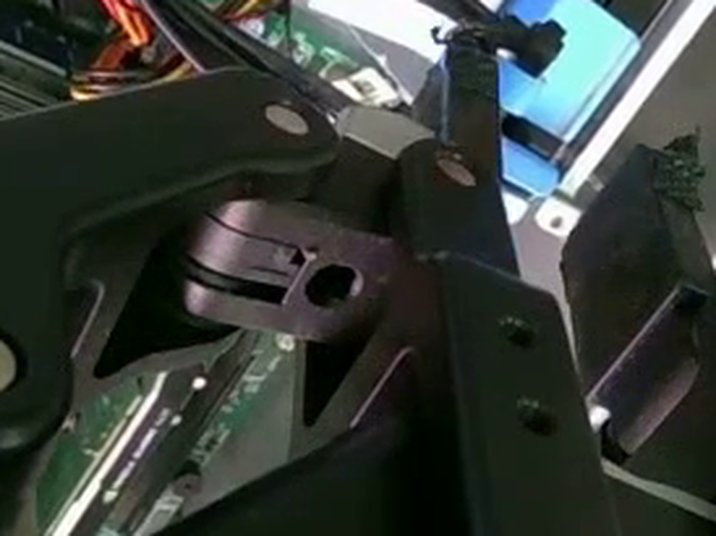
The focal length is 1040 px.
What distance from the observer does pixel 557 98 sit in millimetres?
202

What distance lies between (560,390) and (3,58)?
0.819 feet

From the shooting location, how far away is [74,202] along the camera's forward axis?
86 mm

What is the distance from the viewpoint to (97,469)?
12.13 inches

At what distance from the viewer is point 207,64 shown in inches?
9.75

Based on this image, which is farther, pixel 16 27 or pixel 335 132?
pixel 16 27

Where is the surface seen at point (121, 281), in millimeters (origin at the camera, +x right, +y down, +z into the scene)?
(-20, 1, 93)

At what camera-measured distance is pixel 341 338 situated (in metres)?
0.12

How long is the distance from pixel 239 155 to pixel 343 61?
0.625 feet

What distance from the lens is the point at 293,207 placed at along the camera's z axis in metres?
0.11

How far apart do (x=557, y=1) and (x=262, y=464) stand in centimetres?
24.5

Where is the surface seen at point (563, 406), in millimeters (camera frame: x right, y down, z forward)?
(17, 11, 84)

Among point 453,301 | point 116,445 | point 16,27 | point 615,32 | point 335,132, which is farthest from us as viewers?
point 116,445

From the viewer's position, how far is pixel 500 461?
7.5cm

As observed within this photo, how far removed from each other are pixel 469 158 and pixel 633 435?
0.04 meters

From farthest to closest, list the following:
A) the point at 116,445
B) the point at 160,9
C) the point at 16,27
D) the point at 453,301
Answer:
the point at 116,445 → the point at 16,27 → the point at 160,9 → the point at 453,301

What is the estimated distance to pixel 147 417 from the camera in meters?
0.30

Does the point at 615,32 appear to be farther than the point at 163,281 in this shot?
Yes

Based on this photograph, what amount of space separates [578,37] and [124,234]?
130 mm

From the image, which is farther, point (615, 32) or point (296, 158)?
point (615, 32)

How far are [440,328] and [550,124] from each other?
12.5cm

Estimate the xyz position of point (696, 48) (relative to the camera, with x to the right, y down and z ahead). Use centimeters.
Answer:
(9.5, -6.1, 28.0)

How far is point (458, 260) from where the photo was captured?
0.314 ft
